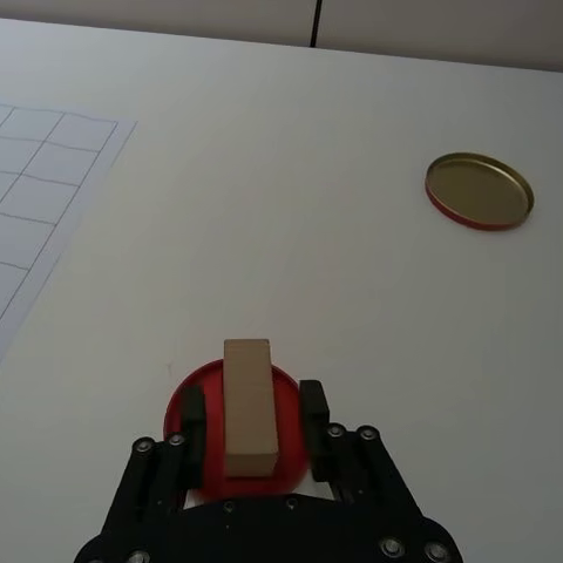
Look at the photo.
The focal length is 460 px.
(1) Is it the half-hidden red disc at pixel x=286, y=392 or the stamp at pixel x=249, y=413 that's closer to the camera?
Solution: The stamp, by the look of it.
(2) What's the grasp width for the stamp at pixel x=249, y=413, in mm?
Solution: I'd estimate 17 millimetres.
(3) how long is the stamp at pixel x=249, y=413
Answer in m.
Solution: Somewhere around 0.048 metres.
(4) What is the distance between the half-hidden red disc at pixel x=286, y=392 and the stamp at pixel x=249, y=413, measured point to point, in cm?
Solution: Roughly 5.1 centimetres.
